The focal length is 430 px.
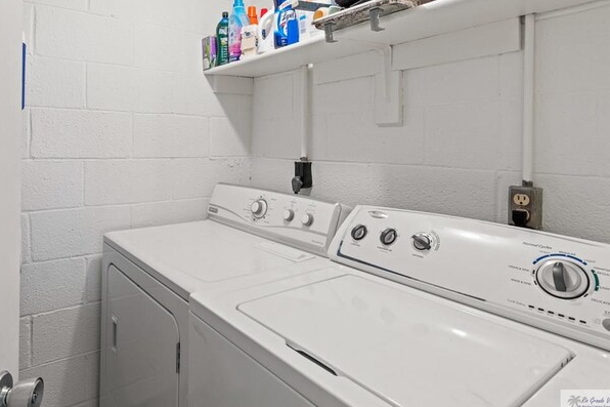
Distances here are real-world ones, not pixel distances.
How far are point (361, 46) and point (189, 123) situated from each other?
0.93 meters

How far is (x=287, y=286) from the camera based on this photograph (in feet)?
3.55

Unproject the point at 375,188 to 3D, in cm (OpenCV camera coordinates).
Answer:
(25, -6, 154)

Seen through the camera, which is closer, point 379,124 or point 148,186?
point 379,124

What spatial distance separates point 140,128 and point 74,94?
278mm

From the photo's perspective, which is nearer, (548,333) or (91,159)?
(548,333)

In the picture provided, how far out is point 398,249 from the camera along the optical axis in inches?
44.9

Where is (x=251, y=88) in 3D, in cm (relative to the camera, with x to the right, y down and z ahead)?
(-27, -58, 216)

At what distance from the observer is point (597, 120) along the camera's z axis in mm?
1012

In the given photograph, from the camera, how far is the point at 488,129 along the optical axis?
1210 mm

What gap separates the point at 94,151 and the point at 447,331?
1.54 metres

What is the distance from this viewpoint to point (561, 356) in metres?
0.74

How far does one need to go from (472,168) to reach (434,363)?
71 cm

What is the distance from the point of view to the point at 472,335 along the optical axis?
82 cm

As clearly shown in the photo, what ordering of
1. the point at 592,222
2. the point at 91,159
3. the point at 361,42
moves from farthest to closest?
the point at 91,159 → the point at 361,42 → the point at 592,222

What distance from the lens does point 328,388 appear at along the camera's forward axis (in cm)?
64

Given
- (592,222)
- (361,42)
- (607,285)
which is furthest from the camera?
(361,42)

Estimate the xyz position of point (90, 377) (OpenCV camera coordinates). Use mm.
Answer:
(-920, 747, 1831)

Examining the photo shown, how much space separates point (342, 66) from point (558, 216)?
3.02ft

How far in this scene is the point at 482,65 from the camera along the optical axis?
1.21m

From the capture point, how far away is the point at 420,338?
0.80 meters

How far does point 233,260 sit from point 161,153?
82cm
